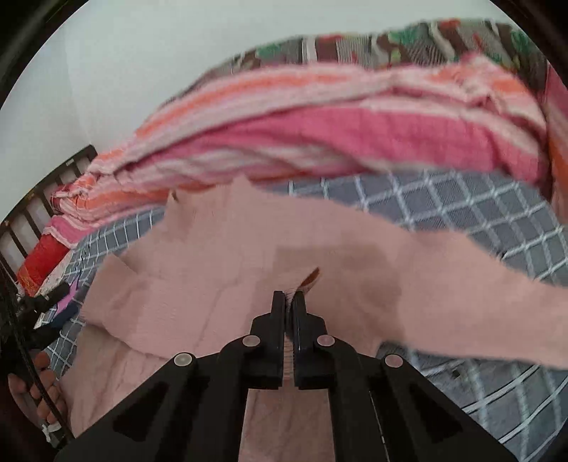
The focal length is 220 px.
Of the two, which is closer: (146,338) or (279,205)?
(146,338)

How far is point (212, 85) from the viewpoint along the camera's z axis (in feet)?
1.051

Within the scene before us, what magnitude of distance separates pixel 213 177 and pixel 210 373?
0.332m

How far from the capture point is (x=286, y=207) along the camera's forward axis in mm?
261

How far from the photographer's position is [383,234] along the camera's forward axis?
20.0cm

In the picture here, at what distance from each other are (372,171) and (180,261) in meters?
0.275

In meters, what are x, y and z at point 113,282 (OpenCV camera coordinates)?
(-0.268, 0.061, 0.253)

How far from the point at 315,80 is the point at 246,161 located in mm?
168

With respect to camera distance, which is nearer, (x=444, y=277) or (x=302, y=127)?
(x=444, y=277)

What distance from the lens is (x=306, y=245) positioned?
0.726 feet

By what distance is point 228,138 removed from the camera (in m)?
0.298

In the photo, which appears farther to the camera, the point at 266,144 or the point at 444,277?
the point at 266,144

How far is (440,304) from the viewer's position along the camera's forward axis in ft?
0.418

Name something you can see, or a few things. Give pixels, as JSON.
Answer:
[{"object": "dark slatted headboard", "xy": [43, 203]}]

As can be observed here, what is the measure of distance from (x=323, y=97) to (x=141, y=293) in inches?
13.58

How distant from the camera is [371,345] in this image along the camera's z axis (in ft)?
0.424

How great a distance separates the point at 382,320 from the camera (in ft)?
0.452

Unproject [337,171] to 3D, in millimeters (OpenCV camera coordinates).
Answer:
(67, -97, 282)
